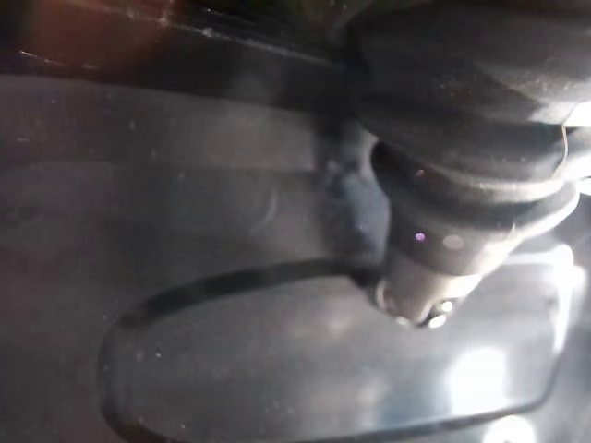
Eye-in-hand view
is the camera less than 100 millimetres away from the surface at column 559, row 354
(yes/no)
no
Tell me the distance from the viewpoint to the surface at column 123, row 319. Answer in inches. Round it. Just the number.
4
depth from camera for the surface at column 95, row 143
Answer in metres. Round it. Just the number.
0.07
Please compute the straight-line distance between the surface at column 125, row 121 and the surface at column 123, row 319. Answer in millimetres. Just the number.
61
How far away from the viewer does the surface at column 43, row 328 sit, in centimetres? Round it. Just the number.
8
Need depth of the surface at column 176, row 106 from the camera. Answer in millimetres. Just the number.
77
